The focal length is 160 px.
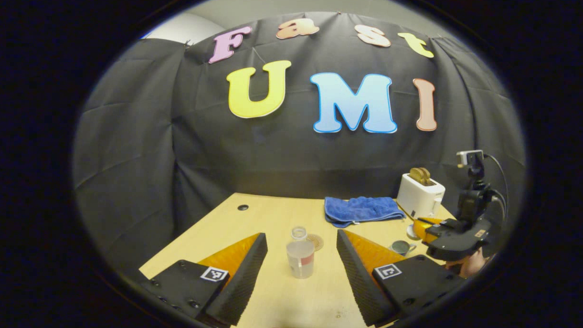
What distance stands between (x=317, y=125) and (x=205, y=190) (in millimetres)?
804

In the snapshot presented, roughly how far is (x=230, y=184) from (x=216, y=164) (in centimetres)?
15.1

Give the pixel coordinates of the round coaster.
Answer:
[317,241]

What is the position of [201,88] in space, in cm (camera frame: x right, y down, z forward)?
(-54.6, -51.8, 69.5)

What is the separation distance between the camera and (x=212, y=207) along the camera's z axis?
89.5 centimetres

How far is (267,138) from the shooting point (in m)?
0.698

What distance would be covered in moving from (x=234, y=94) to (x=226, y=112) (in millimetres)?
114

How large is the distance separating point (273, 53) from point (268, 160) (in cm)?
65.2

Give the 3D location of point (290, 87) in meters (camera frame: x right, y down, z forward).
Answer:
(-0.008, -0.401, 0.621)

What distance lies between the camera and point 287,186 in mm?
752

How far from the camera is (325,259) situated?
369 millimetres

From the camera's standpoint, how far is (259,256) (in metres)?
0.108

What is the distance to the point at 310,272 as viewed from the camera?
0.295m

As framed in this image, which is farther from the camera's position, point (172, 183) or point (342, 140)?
point (172, 183)

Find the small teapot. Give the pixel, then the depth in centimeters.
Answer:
[400,247], 28.5 centimeters

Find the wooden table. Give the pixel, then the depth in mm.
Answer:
(259, 217), 628 mm

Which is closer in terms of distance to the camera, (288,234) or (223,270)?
(223,270)

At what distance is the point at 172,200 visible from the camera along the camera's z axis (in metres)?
0.776

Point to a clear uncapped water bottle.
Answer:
(301, 255)

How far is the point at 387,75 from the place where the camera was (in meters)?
0.509
